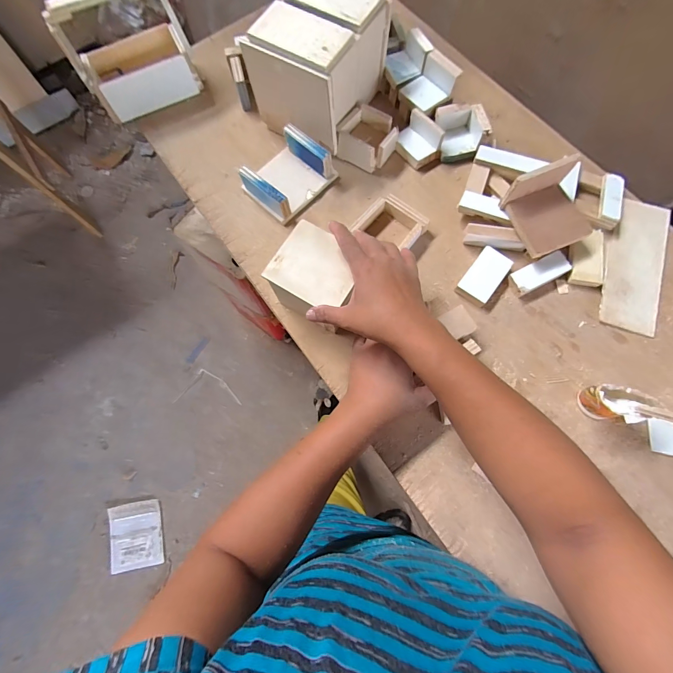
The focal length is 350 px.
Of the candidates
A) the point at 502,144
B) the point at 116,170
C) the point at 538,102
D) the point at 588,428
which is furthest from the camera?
the point at 116,170

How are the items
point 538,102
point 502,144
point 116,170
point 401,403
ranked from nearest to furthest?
point 401,403, point 502,144, point 538,102, point 116,170

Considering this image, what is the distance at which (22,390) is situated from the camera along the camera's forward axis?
1.23 metres

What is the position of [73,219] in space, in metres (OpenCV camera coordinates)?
(-1.063, -0.473, 1.398)

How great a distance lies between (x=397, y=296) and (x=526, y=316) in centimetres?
23.9

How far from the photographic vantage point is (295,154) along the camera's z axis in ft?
1.75

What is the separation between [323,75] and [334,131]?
0.08m

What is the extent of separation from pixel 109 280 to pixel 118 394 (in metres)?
0.47

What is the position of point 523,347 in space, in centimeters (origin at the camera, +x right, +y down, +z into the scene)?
(24.8, 1.5, 45.7)

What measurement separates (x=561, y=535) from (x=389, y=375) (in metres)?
0.20

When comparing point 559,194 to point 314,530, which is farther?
point 314,530

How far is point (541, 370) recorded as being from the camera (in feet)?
1.47

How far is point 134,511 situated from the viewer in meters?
1.13

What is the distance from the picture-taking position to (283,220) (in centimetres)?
51.6

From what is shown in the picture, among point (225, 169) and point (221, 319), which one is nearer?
point (225, 169)

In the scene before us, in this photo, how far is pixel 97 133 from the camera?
157.0 centimetres

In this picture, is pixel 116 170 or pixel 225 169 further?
pixel 116 170

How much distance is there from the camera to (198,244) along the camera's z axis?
0.82 metres

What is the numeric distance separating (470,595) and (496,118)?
650mm

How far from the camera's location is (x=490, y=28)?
68.0cm

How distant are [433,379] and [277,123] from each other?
48.0 centimetres

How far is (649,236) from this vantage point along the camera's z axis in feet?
1.59

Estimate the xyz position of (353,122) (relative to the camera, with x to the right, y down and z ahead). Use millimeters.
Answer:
(26, -327, 529)
